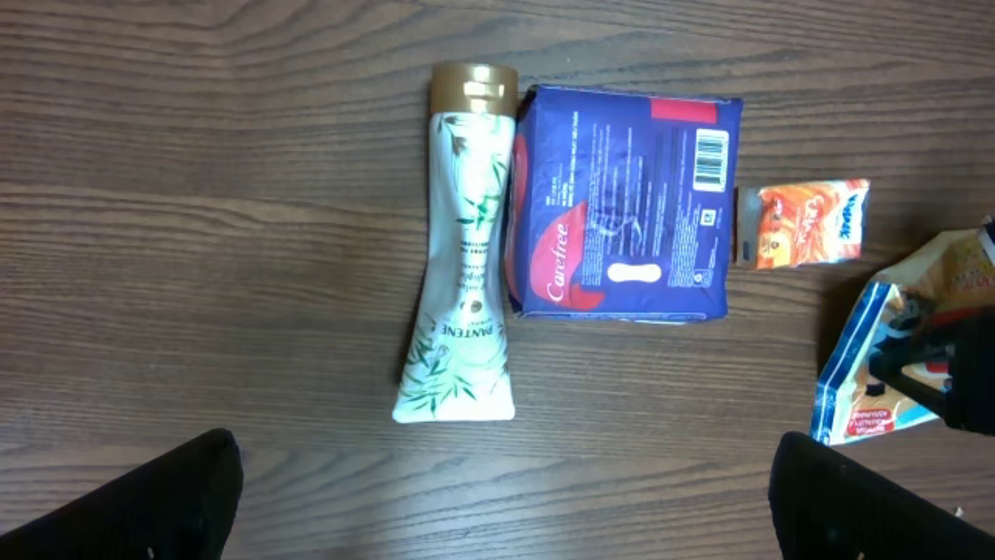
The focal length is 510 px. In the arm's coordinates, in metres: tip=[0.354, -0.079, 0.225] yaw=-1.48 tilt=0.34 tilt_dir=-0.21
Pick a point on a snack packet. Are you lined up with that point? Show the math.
Snack packet: at (799, 223)
Where the gripper would land: (461, 298)
Error right in the picture ≈ 0.207 m
Error up in the picture ≈ 0.043 m
Picture right, in the arm's axes = (cos(yaw), sin(yaw)) = (cos(-1.48), sin(-1.48)) = (0.091, -0.996)
Picture up, in the arm's axes = (-sin(yaw), cos(yaw)) = (0.996, 0.091)
Move = error right * picture right + error up * picture up = 0.207 * (0.091, -0.996) + 0.043 * (0.996, 0.091) = (0.062, -0.202) m
Target = tip + move = (0.354, -0.079) + (0.062, -0.202) = (0.416, -0.281) m
Distance to move = sqrt(0.062^2 + (-0.202)^2) = 0.211 m
Lined up (within 0.02 m)? 0.211 >= 0.02, so no
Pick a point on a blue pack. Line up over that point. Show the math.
Blue pack: at (619, 217)
Where the gripper would land: (461, 298)
Error right in the picture ≈ 0.083 m
Error up in the picture ≈ 0.047 m
Picture right, in the arm's axes = (cos(yaw), sin(yaw)) = (cos(-1.48), sin(-1.48)) = (0.091, -0.996)
Picture up, in the arm's axes = (-sin(yaw), cos(yaw)) = (0.996, 0.091)
Move = error right * picture right + error up * picture up = 0.083 * (0.091, -0.996) + 0.047 * (0.996, 0.091) = (0.054, -0.078) m
Target = tip + move = (0.354, -0.079) + (0.054, -0.078) = (0.408, -0.157) m
Distance to move = sqrt(0.054^2 + (-0.078)^2) = 0.095 m
Lined up before the move (within 0.02 m)? 0.095 >= 0.02, so no
